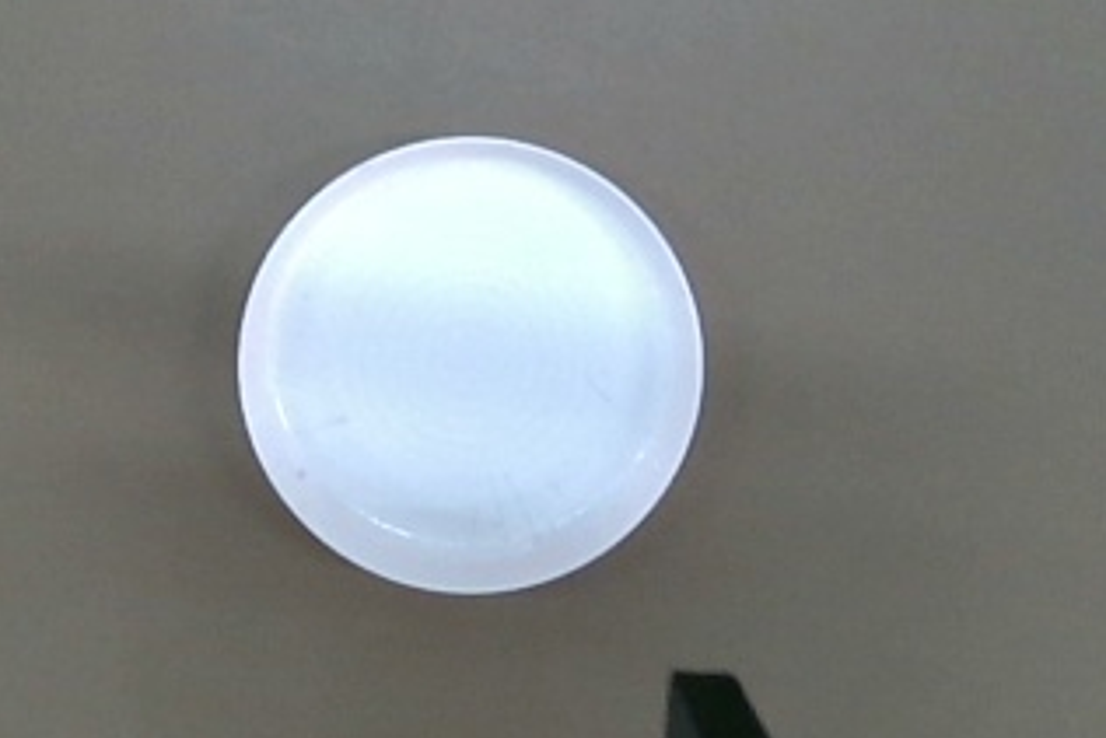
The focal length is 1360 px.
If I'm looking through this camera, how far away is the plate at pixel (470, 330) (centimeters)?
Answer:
55.2
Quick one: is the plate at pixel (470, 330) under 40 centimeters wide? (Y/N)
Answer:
Y
